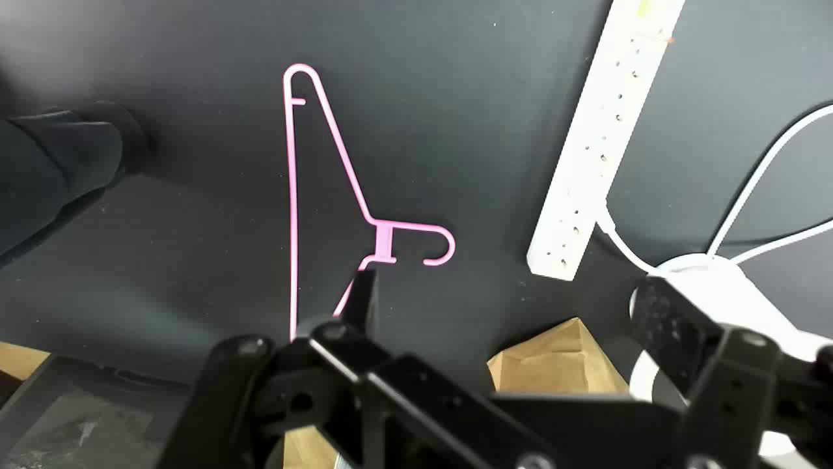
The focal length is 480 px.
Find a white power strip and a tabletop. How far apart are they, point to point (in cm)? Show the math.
White power strip: pixel (599, 137), depth ≈ 49.1 cm
Tabletop: pixel (459, 131), depth ≈ 51.8 cm
Gap in the image plane ≈ 14.2 cm
Depth gap = 51.8 − 49.1 = 2.7 cm
Total distance = √(gap in the image plane² + depth gap²) = √(14.2² + 2.7²) = 14.5 cm
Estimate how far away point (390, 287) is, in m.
0.613
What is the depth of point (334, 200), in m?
0.564
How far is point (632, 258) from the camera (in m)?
0.506
